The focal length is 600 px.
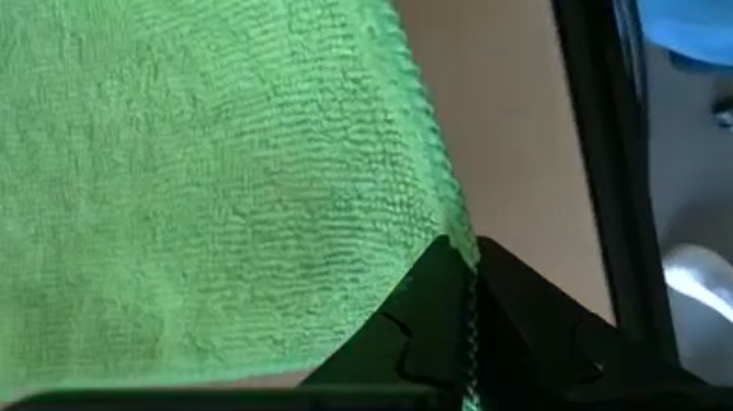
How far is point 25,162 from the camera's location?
0.173 meters

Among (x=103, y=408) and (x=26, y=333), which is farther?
(x=26, y=333)

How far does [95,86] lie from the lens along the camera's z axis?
16.8cm

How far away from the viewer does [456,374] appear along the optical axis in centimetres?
6.2

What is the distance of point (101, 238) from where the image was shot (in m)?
0.174

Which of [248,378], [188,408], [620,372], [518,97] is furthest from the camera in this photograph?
[518,97]

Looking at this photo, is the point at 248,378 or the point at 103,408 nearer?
the point at 103,408

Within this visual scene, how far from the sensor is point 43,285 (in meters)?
0.176

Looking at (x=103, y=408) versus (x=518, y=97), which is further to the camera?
(x=518, y=97)

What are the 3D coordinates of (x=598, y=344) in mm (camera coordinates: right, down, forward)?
(25, 15, 65)

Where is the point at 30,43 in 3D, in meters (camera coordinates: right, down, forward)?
(-0.091, -0.044, 0.167)

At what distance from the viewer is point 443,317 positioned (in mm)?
74

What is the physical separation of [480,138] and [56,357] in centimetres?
13.7

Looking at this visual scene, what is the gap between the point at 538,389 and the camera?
64 mm

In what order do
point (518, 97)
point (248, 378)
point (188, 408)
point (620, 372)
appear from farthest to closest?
point (518, 97), point (248, 378), point (620, 372), point (188, 408)

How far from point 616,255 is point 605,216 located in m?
0.014

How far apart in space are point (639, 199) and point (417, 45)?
9.1 cm

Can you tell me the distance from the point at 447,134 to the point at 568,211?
4.9 cm

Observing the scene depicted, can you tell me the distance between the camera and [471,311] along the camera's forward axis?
8.6 cm

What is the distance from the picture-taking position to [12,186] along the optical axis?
174 mm

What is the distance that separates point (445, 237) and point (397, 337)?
38 mm

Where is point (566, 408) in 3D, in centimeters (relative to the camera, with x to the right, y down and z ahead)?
(1.9, 1.9, 5.7)

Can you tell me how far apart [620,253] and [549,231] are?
27 mm
